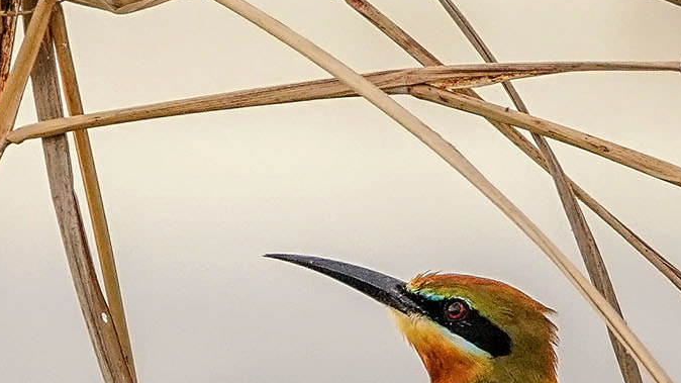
Find the distance between the dried grass blade seen at [343, 91] and the camera.
a: 65.1cm
b: 110.6cm
=> a
